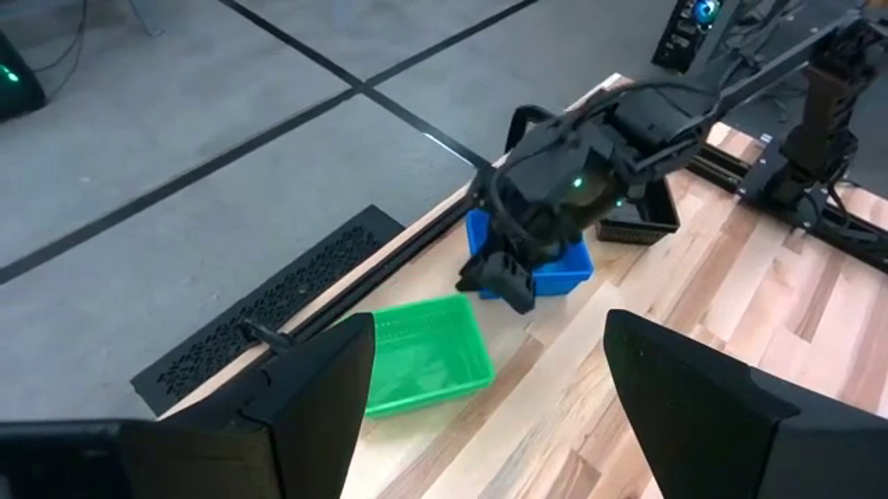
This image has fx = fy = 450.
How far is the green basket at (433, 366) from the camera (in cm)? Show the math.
Real size ≈ 12.2 cm
Edges: (408, 306), (432, 404)
Apparent size = sqrt((432 - 408)^2 + (404 - 306)^2) = 101 px
Distance from the camera = focal length * real size / apparent size = 450 * 12.2 / 101 = 54.4 cm
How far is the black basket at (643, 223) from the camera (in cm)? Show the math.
Real size ≈ 12.3 cm
Edges: (601, 240), (673, 202)
Apparent size = sqrt((673 - 601)^2 + (240 - 202)^2) = 81 px
Distance from the camera = focal length * real size / apparent size = 450 * 12.3 / 81 = 68.3 cm
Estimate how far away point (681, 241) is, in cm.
71.7
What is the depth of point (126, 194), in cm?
183.8
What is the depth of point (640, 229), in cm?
65.3
